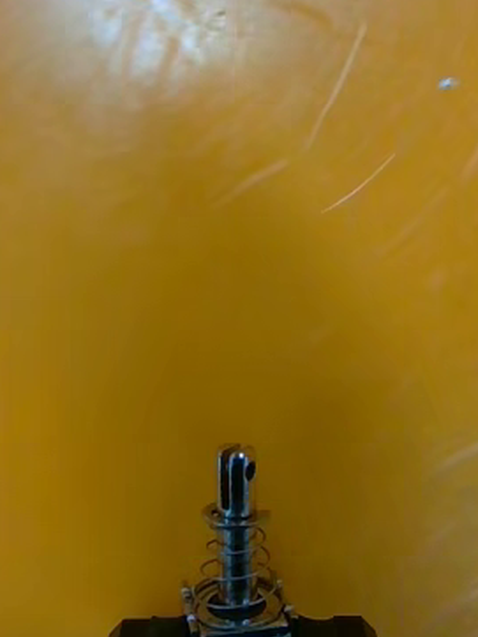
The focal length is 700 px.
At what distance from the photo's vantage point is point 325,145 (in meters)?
0.107

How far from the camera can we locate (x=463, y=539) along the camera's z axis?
0.119 meters

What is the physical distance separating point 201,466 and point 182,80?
6.1 cm

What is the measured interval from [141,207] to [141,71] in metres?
0.020

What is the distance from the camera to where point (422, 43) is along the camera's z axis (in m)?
0.104

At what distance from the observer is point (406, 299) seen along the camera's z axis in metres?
0.111

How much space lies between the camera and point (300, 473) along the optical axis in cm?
11.6

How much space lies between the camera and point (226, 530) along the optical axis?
0.097 meters

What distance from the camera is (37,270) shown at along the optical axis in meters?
0.108

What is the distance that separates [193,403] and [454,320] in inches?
1.75

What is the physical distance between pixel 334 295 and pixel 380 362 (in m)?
0.014

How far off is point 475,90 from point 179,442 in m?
0.073

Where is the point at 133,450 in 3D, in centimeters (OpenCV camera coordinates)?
(-1.7, 2.2, 11.4)

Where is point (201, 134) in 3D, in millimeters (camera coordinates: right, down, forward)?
(-6, -28, 106)

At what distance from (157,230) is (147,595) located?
0.062m

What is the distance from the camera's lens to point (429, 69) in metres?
0.105

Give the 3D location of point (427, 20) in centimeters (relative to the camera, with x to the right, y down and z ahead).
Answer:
(2.9, -4.5, 10.4)

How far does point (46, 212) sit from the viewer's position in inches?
4.21
